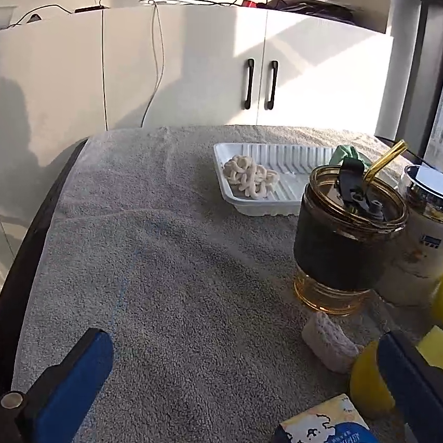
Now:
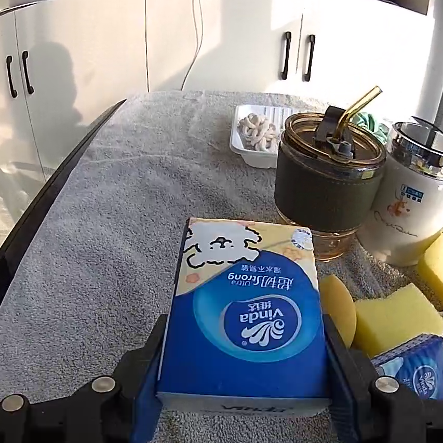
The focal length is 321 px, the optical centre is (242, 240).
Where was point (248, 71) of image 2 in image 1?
[211, 102]
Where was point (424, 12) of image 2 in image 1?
[382, 30]
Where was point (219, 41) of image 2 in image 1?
[181, 72]
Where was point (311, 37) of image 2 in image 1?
[273, 63]
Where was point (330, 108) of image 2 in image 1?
[345, 158]
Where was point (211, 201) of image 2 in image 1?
[217, 262]
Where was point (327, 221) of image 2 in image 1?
[354, 281]
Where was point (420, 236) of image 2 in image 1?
[432, 277]
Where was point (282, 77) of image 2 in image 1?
[246, 106]
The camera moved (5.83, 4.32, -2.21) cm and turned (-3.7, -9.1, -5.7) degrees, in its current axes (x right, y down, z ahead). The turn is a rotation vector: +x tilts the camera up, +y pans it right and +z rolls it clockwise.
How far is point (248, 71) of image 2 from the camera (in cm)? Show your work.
Same point in image 1: (211, 102)
Lens distortion: too large to triangulate
Estimated depth ≈ 73.3 cm
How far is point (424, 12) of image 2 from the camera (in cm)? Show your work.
Same point in image 1: (382, 30)
Lens distortion: too large to triangulate
Estimated depth ≈ 62.2 cm
